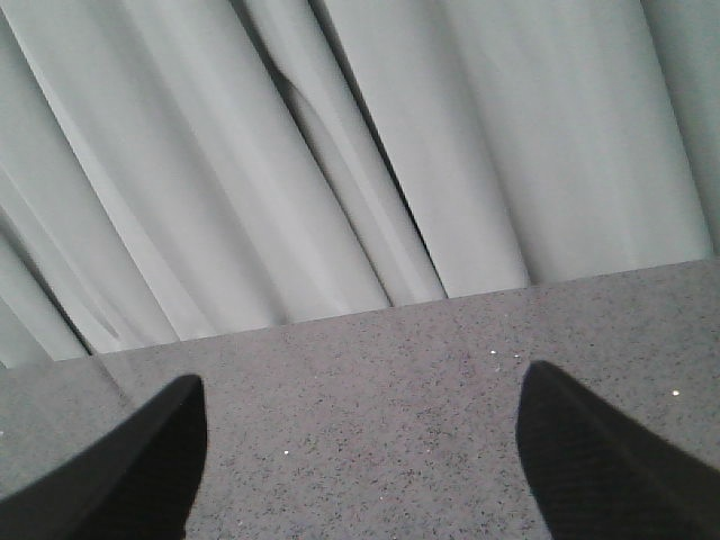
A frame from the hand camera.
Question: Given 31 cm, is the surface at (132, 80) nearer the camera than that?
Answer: no

